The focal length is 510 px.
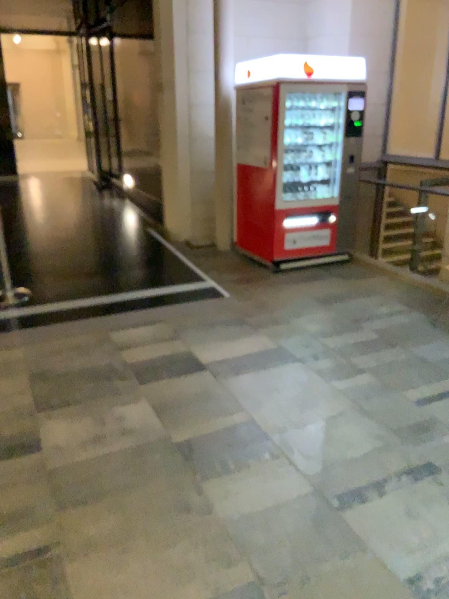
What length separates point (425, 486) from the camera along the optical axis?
7.30 feet

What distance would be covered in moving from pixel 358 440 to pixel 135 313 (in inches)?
87.2

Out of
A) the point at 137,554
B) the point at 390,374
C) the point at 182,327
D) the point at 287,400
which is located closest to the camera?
the point at 137,554

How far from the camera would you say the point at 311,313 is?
4176mm

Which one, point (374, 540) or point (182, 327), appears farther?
point (182, 327)

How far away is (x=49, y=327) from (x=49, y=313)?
0.25 metres

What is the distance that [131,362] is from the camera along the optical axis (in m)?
3.38

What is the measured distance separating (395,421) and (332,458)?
1.63ft

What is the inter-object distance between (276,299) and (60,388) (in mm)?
2094

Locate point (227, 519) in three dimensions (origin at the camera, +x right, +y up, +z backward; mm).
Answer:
(13, -915, -2055)

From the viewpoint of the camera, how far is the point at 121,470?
7.71 feet

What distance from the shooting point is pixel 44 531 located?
200cm

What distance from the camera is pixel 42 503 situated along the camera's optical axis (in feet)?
7.05

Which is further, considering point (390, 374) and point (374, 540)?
point (390, 374)

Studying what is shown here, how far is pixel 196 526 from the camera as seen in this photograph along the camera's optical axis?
2021 millimetres

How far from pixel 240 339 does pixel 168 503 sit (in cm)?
169

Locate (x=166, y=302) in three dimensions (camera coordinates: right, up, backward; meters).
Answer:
(-0.50, -0.08, -4.39)

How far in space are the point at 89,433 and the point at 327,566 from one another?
1.36 metres

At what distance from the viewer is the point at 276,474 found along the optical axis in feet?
7.59

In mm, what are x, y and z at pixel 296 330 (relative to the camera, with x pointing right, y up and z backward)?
(557, -281, -3857)

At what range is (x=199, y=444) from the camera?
2.53 metres

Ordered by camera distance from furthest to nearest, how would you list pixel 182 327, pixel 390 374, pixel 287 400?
pixel 182 327
pixel 390 374
pixel 287 400
